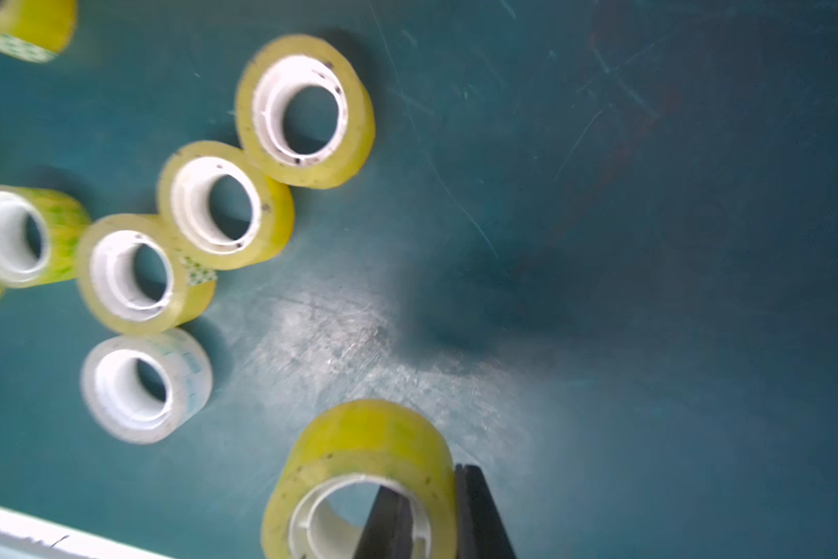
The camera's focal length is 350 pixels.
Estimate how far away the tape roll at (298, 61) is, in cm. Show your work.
Real size: about 5.1 cm
Edge pixels: (237, 121), (371, 103)
Size in pixels = sqrt((371 - 237)^2 + (121 - 103)^2) = 135 px
Distance from the camera = focal length * real size / size in pixels = 350 * 5.1 / 135 = 13.2 cm
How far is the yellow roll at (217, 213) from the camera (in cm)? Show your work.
Real size: about 4.3 cm
Edge pixels: (187, 253), (254, 167)
Size in pixels = sqrt((254 - 187)^2 + (253 - 167)^2) = 109 px
Distance from the camera = focal length * real size / size in pixels = 350 * 4.3 / 109 = 13.8 cm
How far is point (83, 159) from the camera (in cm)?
15.5
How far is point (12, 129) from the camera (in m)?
0.156
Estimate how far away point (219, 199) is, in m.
0.153
